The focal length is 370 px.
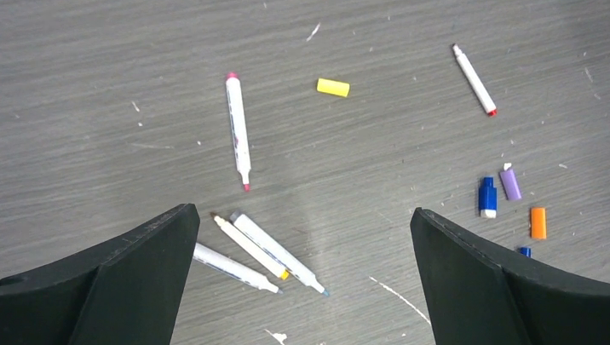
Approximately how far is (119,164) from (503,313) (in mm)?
328

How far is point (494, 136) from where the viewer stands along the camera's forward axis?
377mm

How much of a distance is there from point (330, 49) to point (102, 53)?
0.22 metres

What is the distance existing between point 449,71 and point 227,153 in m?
0.24

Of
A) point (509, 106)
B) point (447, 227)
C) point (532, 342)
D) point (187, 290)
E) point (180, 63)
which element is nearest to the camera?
point (532, 342)

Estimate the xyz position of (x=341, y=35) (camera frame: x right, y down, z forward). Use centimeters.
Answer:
(3.7, -14.0, 37.5)

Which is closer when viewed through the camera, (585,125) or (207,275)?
(207,275)

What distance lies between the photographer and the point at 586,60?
40.6 cm

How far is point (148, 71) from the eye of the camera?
0.35m

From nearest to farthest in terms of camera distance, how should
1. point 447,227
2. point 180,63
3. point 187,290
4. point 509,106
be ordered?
1. point 447,227
2. point 187,290
3. point 180,63
4. point 509,106

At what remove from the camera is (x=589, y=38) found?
41.1 cm

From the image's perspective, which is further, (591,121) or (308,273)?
(591,121)

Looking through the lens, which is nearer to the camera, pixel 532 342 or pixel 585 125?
pixel 532 342

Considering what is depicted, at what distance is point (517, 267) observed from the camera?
0.08 m

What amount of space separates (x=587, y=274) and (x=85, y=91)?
518 millimetres

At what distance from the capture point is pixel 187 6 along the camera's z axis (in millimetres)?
361

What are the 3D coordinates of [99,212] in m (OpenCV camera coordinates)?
(-0.179, 0.035, 0.321)

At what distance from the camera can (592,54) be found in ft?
1.34

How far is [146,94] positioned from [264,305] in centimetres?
22.1

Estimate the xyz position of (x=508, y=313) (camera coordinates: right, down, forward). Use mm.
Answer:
(43, 29, 76)

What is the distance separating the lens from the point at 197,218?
0.498ft

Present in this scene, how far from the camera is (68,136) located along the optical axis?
32.8 cm

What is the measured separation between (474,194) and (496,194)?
0.063 ft
